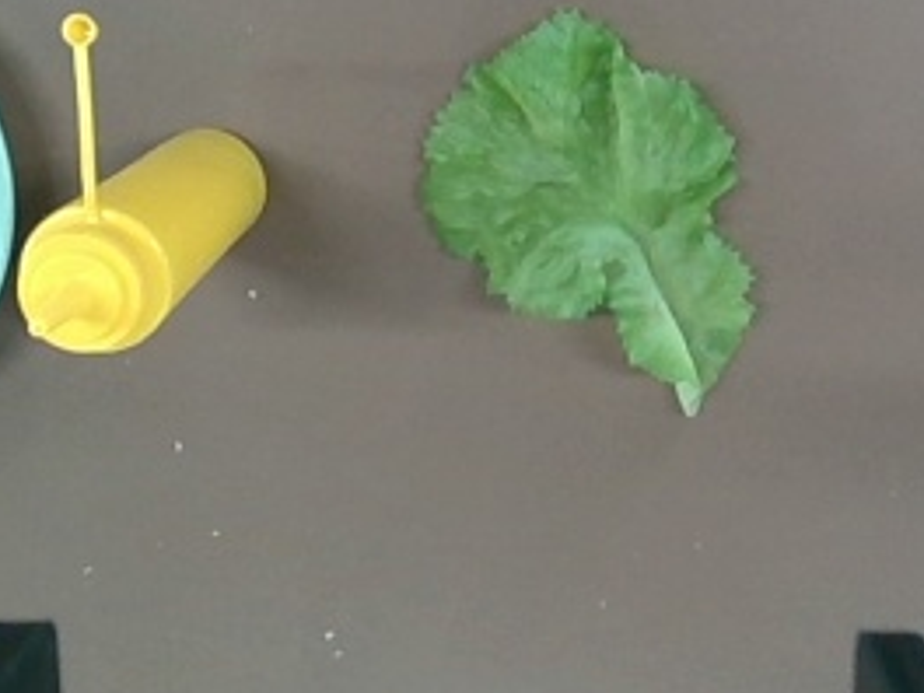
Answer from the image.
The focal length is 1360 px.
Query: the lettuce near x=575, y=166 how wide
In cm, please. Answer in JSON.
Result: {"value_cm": 14.5}
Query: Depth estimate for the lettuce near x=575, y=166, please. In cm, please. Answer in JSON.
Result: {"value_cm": 54.2}
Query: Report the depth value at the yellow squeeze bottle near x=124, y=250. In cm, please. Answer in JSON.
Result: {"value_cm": 41.1}
